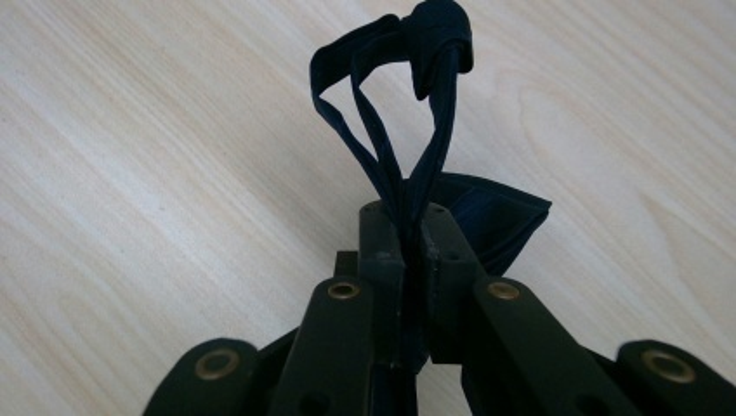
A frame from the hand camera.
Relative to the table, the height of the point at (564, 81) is 0.0 cm.
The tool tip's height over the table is 4.2 cm.
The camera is 15.4 cm above the table.
